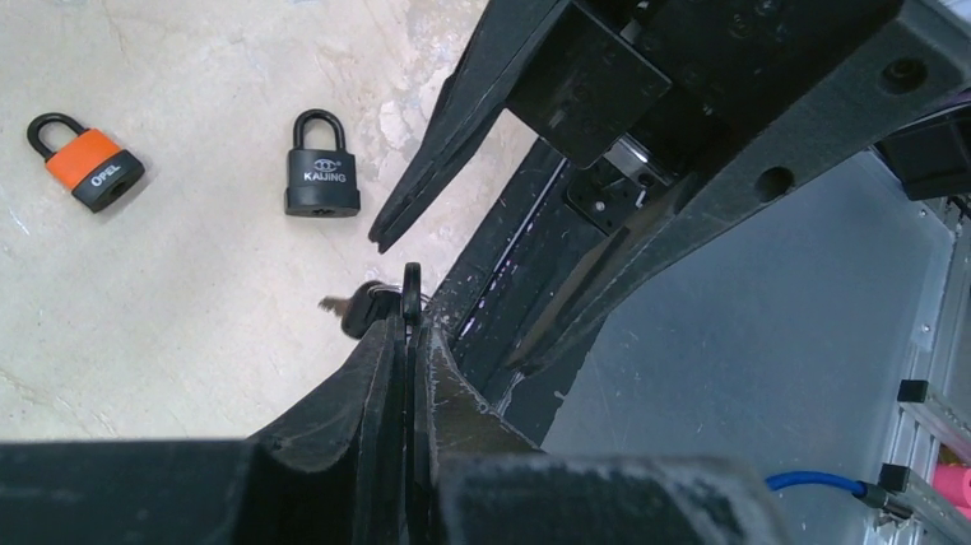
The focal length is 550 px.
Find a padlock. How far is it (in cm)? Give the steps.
Position in the image: (94, 168)
Edges: (42, 114), (122, 194)
Size in pixels = √((122 − 42)² + (194 − 114)²) = 113 px
Real size ≈ 7.7 cm
Distance from the camera = focal length × real size / size in pixels = 550 × 7.7 / 113 = 37.5 cm
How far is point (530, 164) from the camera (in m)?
0.531
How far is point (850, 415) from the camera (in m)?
0.624
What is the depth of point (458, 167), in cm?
16.1
